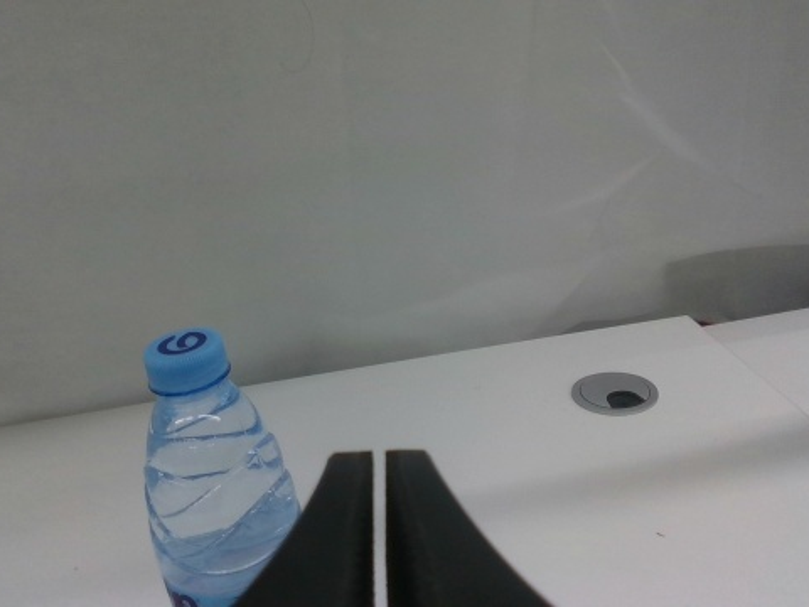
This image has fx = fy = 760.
Stitching this image onto the left end of a panorama, would the blue cap @ x=184, y=356 sit nearer the stitch line than the far edge?
Answer:
no
Which is safer from a crop that removes the top part of the photo, the bottle @ x=223, y=504 or the blue cap @ x=184, y=356?
Answer:
the bottle
